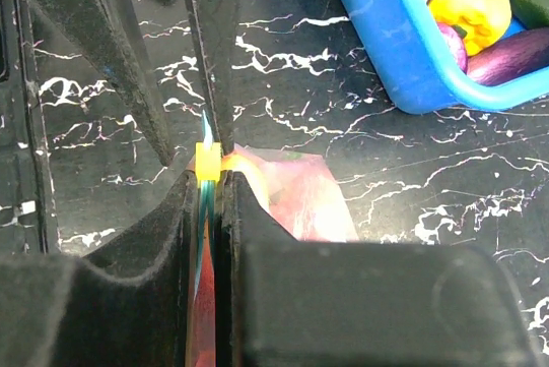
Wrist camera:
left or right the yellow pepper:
right
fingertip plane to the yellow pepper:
256 millimeters
